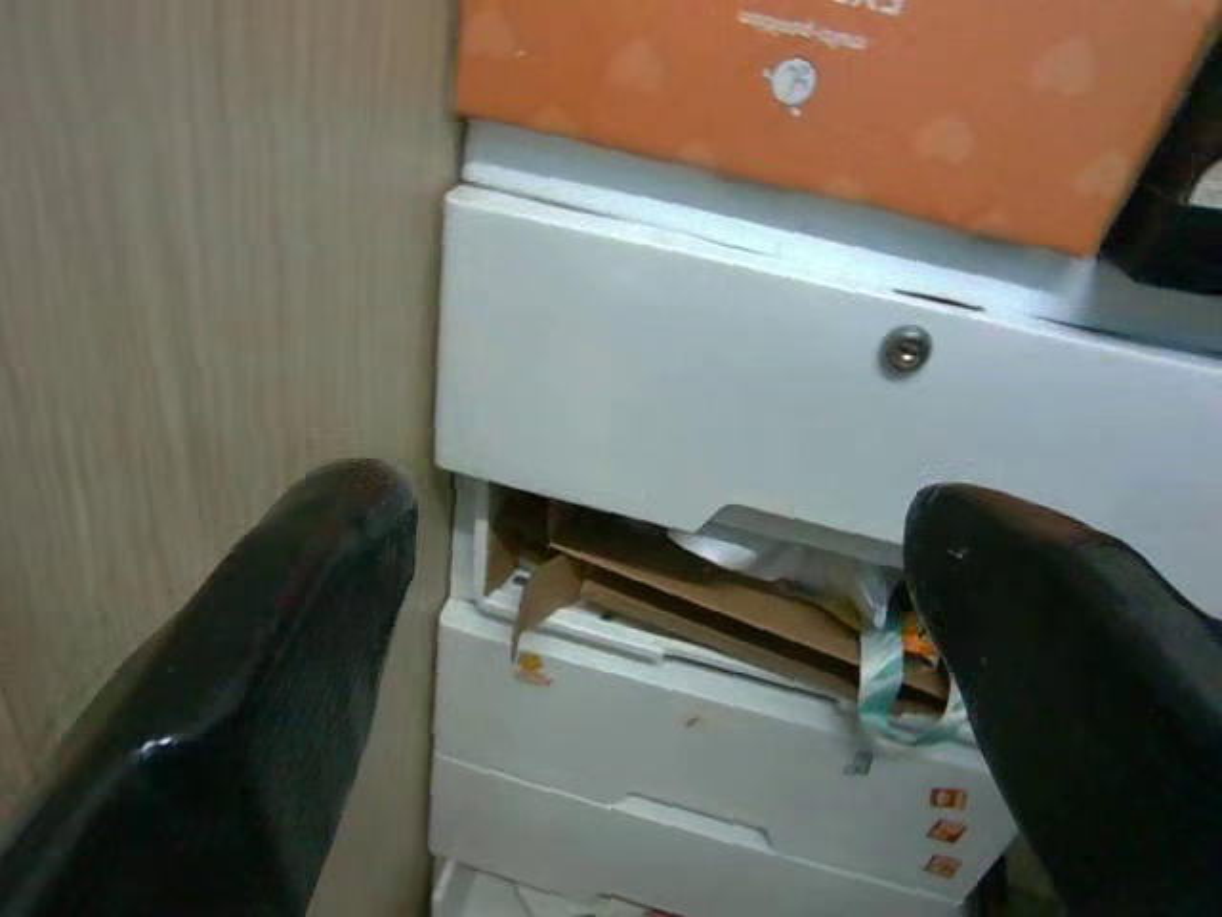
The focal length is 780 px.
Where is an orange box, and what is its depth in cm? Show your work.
Location: (1007, 119)
Endpoints: (529, 127), (1163, 127)
Apparent size = 1163 - 529 = 634 px
True size ≈ 24.7 cm
Depth = focal length · true size / apparent size = 780 · 24.7 / 634 = 30.4 cm
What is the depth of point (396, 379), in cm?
36.1
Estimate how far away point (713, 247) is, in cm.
34.3
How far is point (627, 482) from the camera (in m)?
0.398
